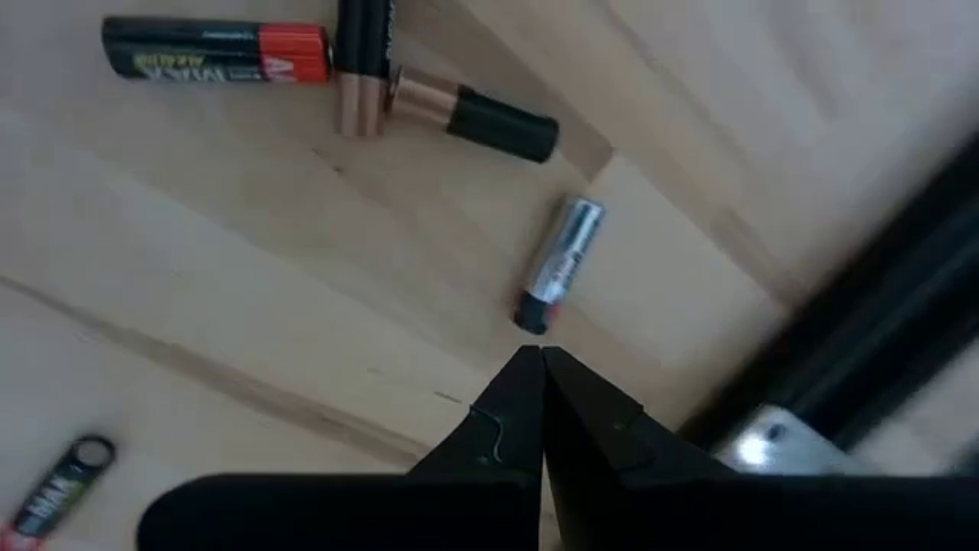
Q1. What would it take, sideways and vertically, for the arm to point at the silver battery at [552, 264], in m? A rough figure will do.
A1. 0.01 meters right, then 0.00 meters up

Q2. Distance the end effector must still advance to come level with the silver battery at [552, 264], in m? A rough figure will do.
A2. ~0.06 meters

